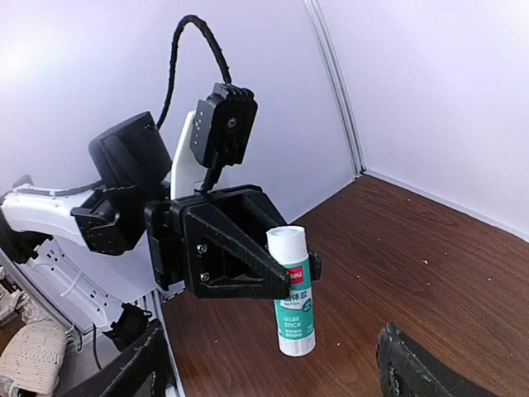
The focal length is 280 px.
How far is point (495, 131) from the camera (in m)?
0.41
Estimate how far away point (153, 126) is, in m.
0.22
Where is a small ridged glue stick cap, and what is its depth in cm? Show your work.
Location: (287, 243)
Opposite edges: (268, 247), (305, 242)
Size in pixels = sqrt((305 - 268)^2 + (247 - 242)^2) = 37 px
True size ≈ 2.1 cm
Depth = focal length * true size / size in pixels = 280 * 2.1 / 37 = 15.9 cm
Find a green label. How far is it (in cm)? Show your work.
Location: (294, 314)
Opposite edges: (274, 301), (312, 298)
Size in pixels = sqrt((312 - 274)^2 + (301 - 298)^2) = 38 px
True size ≈ 2.3 cm
Depth = focal length * true size / size in pixels = 280 * 2.3 / 38 = 16.9 cm
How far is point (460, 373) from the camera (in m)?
0.29
